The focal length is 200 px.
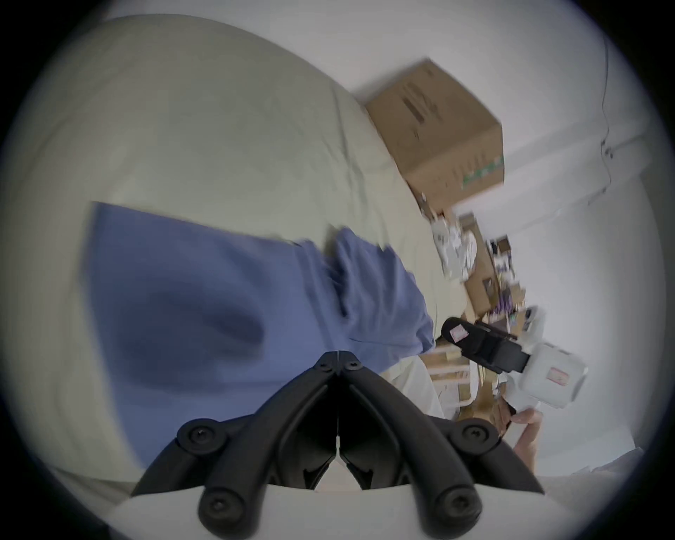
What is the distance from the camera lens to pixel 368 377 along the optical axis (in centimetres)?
7.7

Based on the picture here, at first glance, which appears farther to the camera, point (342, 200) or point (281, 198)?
point (342, 200)

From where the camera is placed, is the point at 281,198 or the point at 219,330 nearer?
the point at 219,330

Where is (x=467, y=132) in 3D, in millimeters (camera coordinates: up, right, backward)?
(543, 506, -550)

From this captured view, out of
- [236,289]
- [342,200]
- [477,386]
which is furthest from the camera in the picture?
[477,386]

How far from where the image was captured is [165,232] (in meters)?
0.117

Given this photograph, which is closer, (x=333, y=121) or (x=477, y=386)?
(x=333, y=121)

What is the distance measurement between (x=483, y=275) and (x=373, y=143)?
146.3cm

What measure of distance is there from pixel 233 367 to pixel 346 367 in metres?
0.098

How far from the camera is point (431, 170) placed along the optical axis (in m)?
0.726

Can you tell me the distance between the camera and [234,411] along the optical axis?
11.7cm

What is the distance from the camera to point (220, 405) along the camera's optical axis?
11.1cm

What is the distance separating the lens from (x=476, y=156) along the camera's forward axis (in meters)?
0.632

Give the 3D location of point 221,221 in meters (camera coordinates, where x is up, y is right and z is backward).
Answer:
(0.046, -0.108, -0.162)

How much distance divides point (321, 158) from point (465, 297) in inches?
42.44

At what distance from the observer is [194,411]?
95mm

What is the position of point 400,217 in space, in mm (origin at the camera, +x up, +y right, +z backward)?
(147, 171, -518)

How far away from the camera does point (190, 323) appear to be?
0.115 metres

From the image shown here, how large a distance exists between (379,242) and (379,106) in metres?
0.957

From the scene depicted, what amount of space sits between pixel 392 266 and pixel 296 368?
213 mm

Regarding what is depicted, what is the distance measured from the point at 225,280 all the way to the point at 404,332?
0.793 ft

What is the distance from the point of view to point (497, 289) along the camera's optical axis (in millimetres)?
1516

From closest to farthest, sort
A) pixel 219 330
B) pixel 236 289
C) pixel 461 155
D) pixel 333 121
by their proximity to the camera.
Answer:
pixel 219 330 < pixel 236 289 < pixel 333 121 < pixel 461 155
